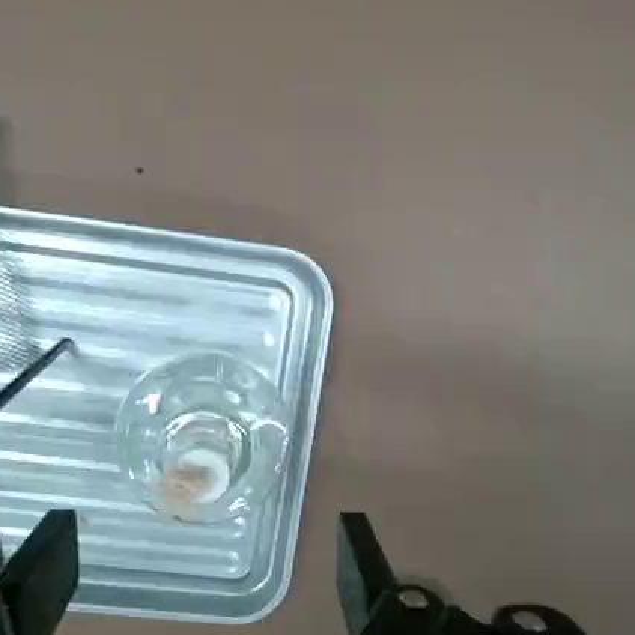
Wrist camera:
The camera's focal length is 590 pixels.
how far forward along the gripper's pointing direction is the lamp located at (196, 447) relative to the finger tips about 0.067 meters
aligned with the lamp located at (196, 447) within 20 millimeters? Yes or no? yes
